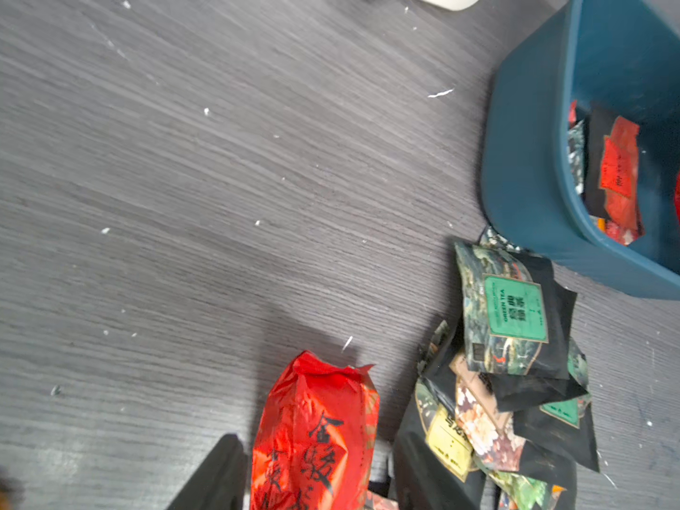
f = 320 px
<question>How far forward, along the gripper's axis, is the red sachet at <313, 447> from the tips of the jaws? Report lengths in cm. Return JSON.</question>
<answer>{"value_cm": 3.1}</answer>
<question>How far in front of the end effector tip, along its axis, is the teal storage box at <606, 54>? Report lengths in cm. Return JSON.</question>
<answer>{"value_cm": 21.8}</answer>
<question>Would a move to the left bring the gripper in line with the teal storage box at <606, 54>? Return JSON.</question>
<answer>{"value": false}</answer>
